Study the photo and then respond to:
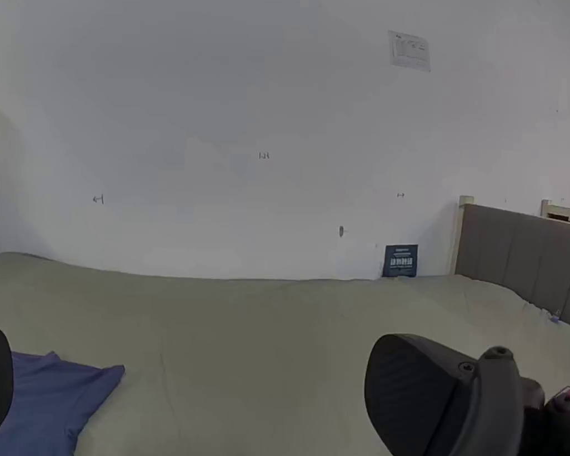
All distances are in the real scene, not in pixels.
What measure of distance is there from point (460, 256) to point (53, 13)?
2.078 m

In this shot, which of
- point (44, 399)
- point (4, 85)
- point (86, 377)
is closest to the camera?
point (44, 399)

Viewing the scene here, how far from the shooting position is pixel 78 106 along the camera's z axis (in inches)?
38.11

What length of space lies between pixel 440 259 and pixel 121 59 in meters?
1.647

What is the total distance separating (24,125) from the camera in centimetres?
92.2

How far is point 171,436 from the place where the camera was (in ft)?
1.319

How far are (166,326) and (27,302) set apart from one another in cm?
40.6

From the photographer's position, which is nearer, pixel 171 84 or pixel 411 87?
pixel 171 84

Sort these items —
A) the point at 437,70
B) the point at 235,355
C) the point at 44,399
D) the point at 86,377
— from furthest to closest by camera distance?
the point at 437,70, the point at 235,355, the point at 86,377, the point at 44,399

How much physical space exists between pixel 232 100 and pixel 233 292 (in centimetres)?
69.5

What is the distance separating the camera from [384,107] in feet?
4.061

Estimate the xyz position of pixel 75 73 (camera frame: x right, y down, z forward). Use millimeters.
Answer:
(-801, -612, 936)

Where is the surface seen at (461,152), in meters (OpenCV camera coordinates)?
(0.861, -0.318, 1.362)

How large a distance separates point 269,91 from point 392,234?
0.782m

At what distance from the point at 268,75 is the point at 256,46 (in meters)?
0.124

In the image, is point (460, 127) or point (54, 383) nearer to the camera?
point (54, 383)

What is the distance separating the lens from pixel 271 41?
1.089m

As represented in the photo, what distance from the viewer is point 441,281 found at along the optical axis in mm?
1255

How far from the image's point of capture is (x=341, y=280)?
1.230 m

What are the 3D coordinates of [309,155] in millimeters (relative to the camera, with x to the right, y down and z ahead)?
(99, -274, 1203)

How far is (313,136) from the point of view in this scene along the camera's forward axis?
1.193 m

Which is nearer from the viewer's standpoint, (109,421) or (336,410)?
(109,421)

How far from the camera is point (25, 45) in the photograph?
2.773 feet
